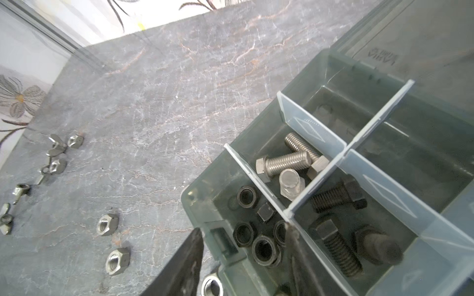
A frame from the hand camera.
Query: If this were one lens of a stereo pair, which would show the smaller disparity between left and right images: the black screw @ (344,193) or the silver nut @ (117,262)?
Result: the silver nut
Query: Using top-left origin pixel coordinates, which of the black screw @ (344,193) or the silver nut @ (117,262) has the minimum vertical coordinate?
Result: the black screw
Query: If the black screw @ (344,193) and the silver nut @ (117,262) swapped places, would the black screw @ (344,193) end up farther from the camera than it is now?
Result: yes
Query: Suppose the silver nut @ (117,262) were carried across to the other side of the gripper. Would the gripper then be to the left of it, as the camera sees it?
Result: yes
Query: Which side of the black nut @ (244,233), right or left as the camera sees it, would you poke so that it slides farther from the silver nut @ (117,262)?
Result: left
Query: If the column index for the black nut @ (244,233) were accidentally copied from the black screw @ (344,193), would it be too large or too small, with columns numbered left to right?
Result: too large
